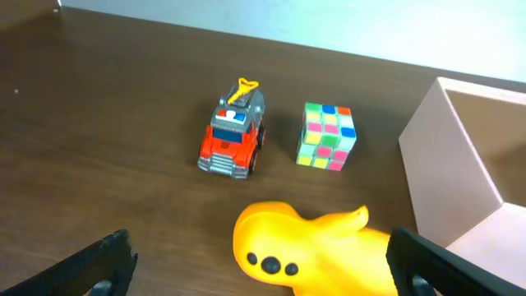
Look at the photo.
Suppose the truck gets carried past the orange toy to its far side. Would it go left or right across the image? right
If the lens is focused on the pastel-faced puzzle cube near column 327, row 136, should I tell the photographer to turn the focus nearer or farther to sharpen the orange toy? nearer
In the camera image, which way does the gripper travel when it goes straight from the truck over to the orange toy: right or left? right
A helper must lay a rope straight from the camera to one object. Which requires the shortest rope, the pastel-faced puzzle cube near column 327, row 136 or the orange toy? the orange toy
Which of the pastel-faced puzzle cube near column 327, row 136 or the orange toy would a wiper moving downward from the image's top border reach sooner? the pastel-faced puzzle cube
